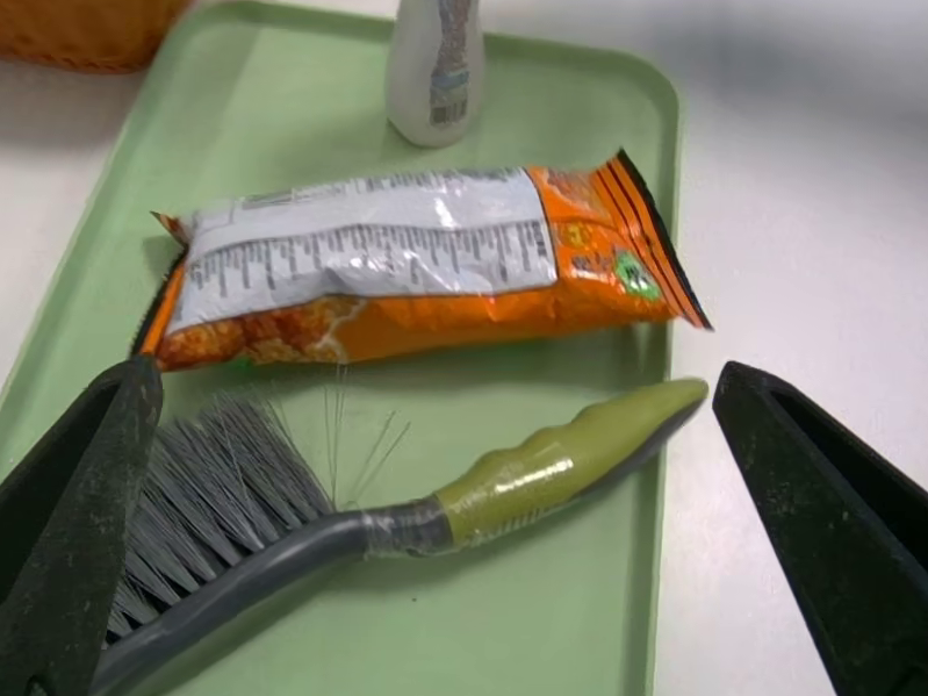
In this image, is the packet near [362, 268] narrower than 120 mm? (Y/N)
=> Y
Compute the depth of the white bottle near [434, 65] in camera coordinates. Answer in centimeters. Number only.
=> 32.6
